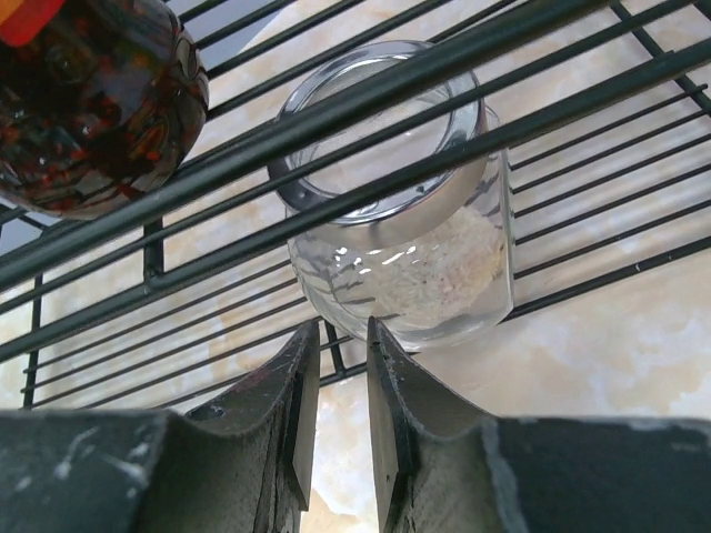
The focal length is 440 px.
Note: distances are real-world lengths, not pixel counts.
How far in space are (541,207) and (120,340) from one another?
0.274 metres

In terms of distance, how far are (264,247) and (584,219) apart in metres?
0.178

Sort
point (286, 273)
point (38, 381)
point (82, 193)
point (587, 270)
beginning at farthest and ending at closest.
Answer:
1. point (38, 381)
2. point (286, 273)
3. point (587, 270)
4. point (82, 193)

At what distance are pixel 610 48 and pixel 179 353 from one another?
0.313 metres

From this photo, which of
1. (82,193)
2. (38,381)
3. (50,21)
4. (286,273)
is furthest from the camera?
(38,381)

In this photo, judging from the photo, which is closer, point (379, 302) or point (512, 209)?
point (379, 302)

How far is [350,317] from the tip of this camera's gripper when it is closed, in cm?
0.5

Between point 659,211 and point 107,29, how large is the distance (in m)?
0.229

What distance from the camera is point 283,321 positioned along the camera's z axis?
0.253m

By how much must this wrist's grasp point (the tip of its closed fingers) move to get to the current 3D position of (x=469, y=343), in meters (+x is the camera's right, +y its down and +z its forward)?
(0.060, 0.016, 0.065)

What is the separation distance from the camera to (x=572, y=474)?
3.2 centimetres

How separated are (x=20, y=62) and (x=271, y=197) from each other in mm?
213

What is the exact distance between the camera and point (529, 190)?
0.230m

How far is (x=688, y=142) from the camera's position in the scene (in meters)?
0.209

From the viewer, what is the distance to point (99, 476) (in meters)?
0.031

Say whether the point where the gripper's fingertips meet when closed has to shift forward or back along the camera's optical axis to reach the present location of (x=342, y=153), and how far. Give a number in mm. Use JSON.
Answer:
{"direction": "back", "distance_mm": 41}

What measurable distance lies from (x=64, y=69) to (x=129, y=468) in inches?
3.38

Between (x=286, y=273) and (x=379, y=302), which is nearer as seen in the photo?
(x=379, y=302)

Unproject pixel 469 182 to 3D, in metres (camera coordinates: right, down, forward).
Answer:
(0.030, -0.023, 0.116)

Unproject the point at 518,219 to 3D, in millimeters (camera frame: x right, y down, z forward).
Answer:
(85, -27, 226)

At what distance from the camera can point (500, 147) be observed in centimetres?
9.2

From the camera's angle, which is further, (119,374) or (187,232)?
(187,232)

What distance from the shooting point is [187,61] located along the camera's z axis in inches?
4.18

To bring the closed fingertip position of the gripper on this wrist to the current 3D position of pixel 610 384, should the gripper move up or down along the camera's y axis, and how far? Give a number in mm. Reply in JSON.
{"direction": "down", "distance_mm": 30}

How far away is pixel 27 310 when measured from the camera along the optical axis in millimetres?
335

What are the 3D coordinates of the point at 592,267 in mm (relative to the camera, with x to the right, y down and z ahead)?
(113, -2, 206)

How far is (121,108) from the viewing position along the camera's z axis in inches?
3.71
